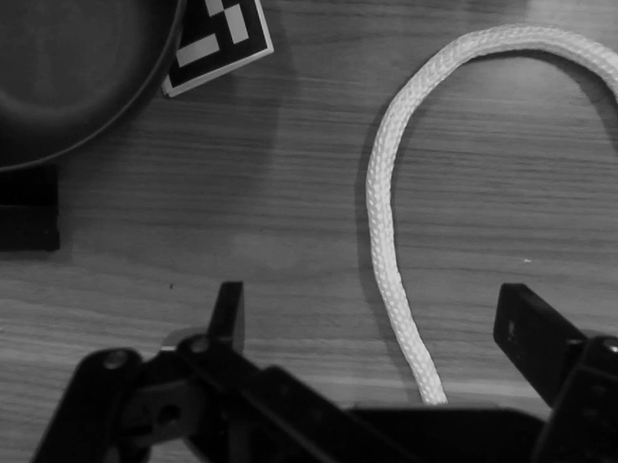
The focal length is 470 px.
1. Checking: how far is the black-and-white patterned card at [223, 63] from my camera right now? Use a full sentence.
The camera is separated from the black-and-white patterned card at [223, 63] by 25.5 cm.
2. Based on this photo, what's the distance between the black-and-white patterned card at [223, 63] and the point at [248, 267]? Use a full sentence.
As the crow flies, the black-and-white patterned card at [223, 63] to the point at [248, 267] is 11.7 cm.
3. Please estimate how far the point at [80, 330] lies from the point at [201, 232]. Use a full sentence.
The point at [80, 330] and the point at [201, 232] are 9.4 cm apart.
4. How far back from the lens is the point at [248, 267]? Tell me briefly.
The depth of the point at [248, 267] is 28.4 cm.
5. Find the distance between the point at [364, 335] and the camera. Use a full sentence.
Seen from the camera, the point at [364, 335] lies at a depth of 29.3 cm.
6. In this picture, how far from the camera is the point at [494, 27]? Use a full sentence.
Relative to the camera, the point at [494, 27] sits at a depth of 28.4 cm.
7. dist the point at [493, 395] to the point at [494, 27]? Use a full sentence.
Between the point at [493, 395] and the point at [494, 27], the distance is 22.4 cm.
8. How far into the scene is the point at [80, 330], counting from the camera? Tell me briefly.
The point at [80, 330] sits 27.8 cm from the camera.
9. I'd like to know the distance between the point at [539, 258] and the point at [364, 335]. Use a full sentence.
Between the point at [539, 258] and the point at [364, 335], the distance is 11.7 cm.
